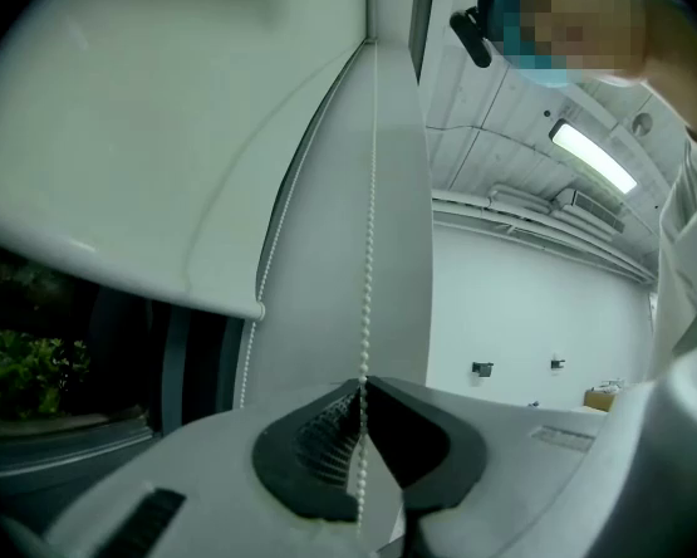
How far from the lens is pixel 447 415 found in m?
0.060

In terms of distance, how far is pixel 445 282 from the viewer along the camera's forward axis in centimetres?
170.9

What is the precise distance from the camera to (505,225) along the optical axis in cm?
163.9

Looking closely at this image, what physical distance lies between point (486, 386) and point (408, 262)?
198.1cm

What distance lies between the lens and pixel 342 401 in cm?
8.3

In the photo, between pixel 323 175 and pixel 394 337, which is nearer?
pixel 394 337

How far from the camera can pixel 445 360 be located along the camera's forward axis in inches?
59.32

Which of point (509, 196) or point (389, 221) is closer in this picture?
point (389, 221)

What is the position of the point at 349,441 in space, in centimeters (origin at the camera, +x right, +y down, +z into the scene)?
(0.0, 8.9, 8.4)

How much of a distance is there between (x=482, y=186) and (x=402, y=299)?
2.170 metres

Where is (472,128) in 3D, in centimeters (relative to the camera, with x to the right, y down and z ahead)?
(96.6, -120.7, 111.5)

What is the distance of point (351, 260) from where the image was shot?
235 mm

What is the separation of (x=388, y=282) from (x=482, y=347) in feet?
6.193

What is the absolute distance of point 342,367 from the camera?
0.200 meters

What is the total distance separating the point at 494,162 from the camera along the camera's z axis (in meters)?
1.324

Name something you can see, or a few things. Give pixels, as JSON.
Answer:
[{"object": "bead chain", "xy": [371, 221]}]

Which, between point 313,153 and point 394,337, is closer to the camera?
point 394,337

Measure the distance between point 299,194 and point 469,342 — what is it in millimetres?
1885
